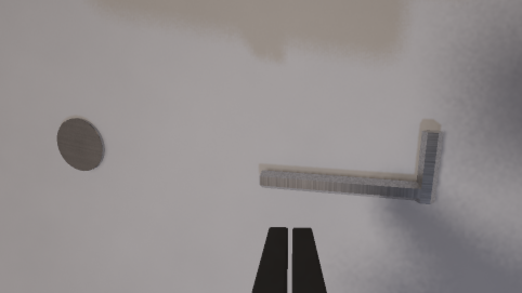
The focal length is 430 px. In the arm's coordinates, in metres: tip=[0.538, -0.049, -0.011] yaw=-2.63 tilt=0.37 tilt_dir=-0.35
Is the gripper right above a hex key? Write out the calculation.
Hex key: at (370, 186)
Going straight down, the gripper lands at: (339, 172)
Error right in the image ≈ 0.013 m
Error up in the image ≈ -0.003 m
Image right, in the arm's axes = (cos(yaw), sin(yaw)) = (cos(-2.63), sin(-2.63)) = (-0.872, -0.490)
Image up, in the arm's axes = (-sin(yaw), cos(yaw)) = (0.490, -0.872)
Move = error right × image right + error up × image up = 0.013 × (-0.872, -0.490) + (-0.003) × (0.490, -0.872) = (-0.013, -0.004) m
Goal = tip + move = (0.538, -0.049) + (-0.013, -0.004) = (0.525, -0.053) m
Length of the move = √((-0.013)² + (-0.004)²) = 0.014 m
Lined up (within 0.02 m)? 0.014 < 0.02, so yes
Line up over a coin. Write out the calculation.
Coin: at (80, 144)
Going straight down, the gripper lands at: (339, 172)
Error right in the image ≈ -0.122 m
Error up in the image ≈ 0.004 m
Image right, in the arm's axes = (cos(yaw), sin(yaw)) = (cos(-2.63), sin(-2.63)) = (-0.872, -0.490)
Image up, in the arm's axes = (-sin(yaw), cos(yaw)) = (0.490, -0.872)
Move = error right × image right + error up × image up = -0.122 × (-0.872, -0.490) + 0.004 × (0.490, -0.872) = (0.108, 0.056) m
Goal = tip + move = (0.538, -0.049) + (0.108, 0.056) = (0.646, 0.007) m
Length of the move = √(0.108² + 0.056²) = 0.122 m
Lined up to begin with (within 0.02 m)? 0.122 ≥ 0.02, so no
